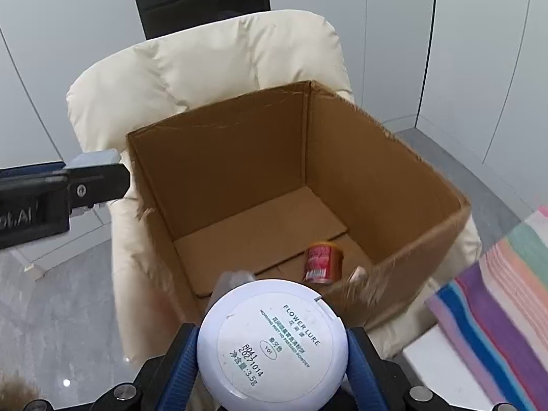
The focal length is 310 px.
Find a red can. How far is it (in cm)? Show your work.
Position in the image: (323, 259)
Opposite edges: (305, 261), (341, 264)
Span in pixels = √((341 − 305)² + (264 − 261)²) = 36 px
Actual span ≈ 4.9 cm
Distance = focal length × actual span ÷ span in pixels = 310 × 4.9 ÷ 36 = 42.2 cm
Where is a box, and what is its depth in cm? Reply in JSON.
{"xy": [241, 182], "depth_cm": 49.5}
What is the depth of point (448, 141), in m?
1.213
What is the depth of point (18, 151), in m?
0.690
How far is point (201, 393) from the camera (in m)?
0.342
